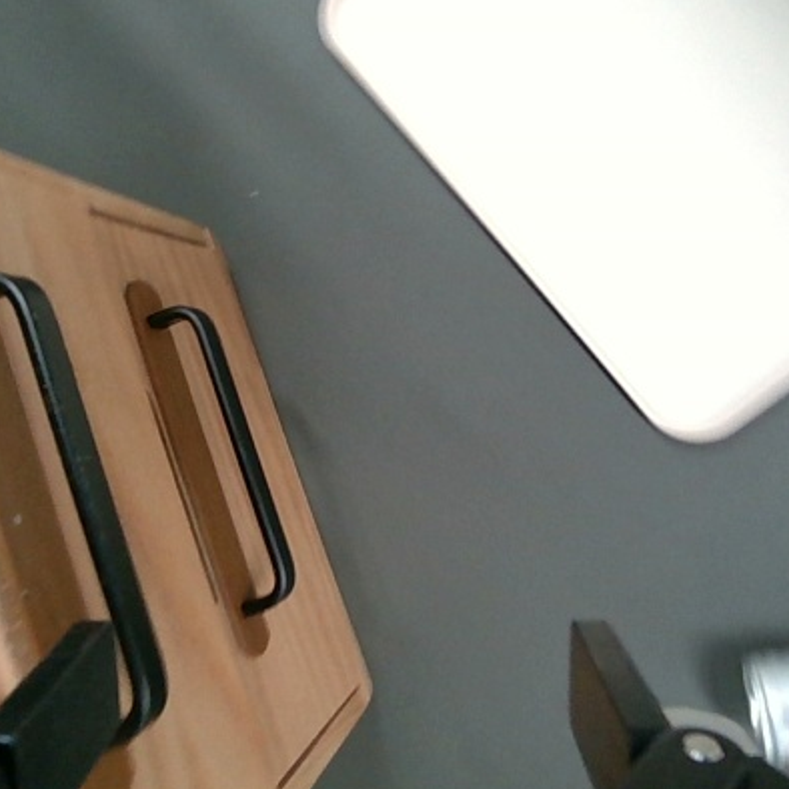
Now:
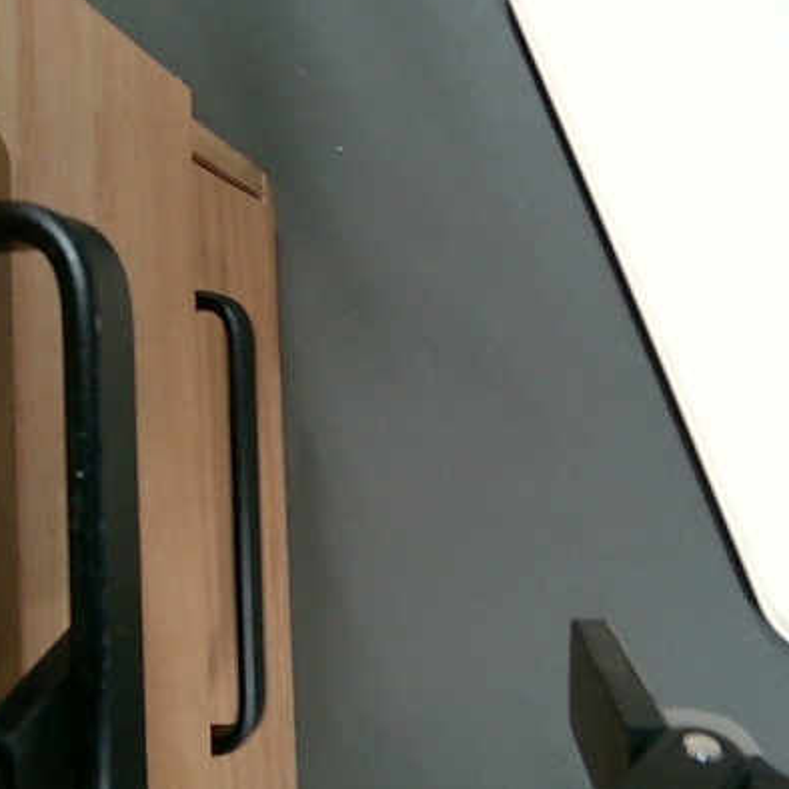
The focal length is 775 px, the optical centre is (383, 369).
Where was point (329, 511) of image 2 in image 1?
[327, 458]
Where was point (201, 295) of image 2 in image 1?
[174, 317]
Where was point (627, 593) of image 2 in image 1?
[556, 444]
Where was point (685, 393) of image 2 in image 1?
[549, 284]
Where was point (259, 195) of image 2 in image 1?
[206, 244]
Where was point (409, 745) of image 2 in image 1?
[438, 612]
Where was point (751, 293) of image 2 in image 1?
[571, 197]
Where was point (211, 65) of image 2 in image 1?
[145, 165]
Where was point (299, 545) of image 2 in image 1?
[313, 490]
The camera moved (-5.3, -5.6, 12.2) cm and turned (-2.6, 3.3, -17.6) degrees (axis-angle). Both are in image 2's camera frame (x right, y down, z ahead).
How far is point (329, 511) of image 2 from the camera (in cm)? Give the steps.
Match in image 1: (327, 458)
Lens distortion: small
With the camera's turn undone = (327, 458) rotated by (2.6, -3.3, 17.6) degrees = (264, 396)
Parallax in y = 396 - 511 = -115 px
Pixels from centre = 396 - 369 = 27 px
Depth = (focal length * move down - pixels from centre * move ahead) / parallax = (775 * (-5.6) - 27 * 12.2) / (-115) = (-4340 - 329.4) / (-115) = -4669.4 / (-115) = 40.6 cm
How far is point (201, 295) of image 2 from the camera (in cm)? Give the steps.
Match in image 1: (174, 317)
Lens distortion: small
With the camera's turn undone = (174, 317) rotated by (2.6, -3.3, 17.6) degrees = (156, 212)
Parallax in y = 212 - 295 = -83 px
Pixels from centre = 212 - 369 = -157 px
Depth = (focal length * move down - pixels from centre * move ahead) / parallax = (775 * (-5.6) - (-157) * 12.2) / (-83) = (-4340 - (-1915.4)) / (-83) = -2424.6 / (-83) = 29.2 cm
